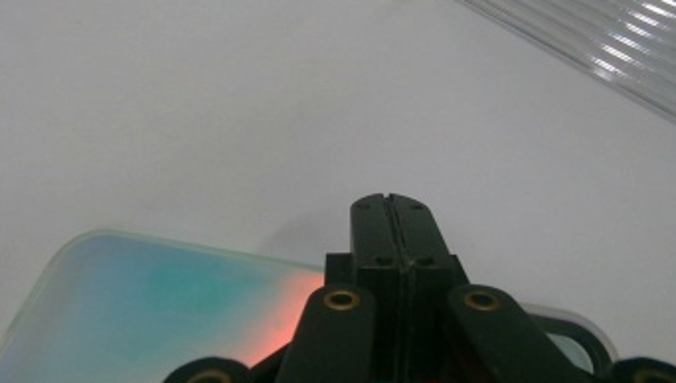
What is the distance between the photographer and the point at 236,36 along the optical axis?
7.20 inches

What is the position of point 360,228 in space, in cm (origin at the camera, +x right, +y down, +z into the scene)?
(0.4, 0.6, 7.5)

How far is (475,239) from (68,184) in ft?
0.429

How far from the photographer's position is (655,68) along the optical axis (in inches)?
6.62

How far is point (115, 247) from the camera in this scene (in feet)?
0.415

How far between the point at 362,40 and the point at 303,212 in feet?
0.284

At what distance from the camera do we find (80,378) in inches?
4.17

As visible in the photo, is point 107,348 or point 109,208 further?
point 109,208

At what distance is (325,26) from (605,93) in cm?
11.5

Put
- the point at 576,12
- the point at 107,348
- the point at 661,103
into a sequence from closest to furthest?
the point at 107,348, the point at 661,103, the point at 576,12

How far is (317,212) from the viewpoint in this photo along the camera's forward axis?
0.133 meters

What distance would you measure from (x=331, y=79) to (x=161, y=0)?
9.4 cm

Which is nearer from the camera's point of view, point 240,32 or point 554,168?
point 554,168

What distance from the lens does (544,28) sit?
7.18 inches

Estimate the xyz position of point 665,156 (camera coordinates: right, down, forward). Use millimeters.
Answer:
(112, -12, 145)

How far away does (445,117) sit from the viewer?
0.510 feet

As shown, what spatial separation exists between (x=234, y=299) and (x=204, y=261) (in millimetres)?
15

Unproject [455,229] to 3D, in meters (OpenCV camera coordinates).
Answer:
(0.036, 0.012, 0.129)

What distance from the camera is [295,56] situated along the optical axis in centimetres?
17.5

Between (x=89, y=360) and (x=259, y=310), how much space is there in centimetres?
4.4

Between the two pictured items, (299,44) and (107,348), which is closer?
(107,348)

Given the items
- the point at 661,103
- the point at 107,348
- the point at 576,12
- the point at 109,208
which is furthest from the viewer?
the point at 576,12

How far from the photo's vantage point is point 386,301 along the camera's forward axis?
0.200ft
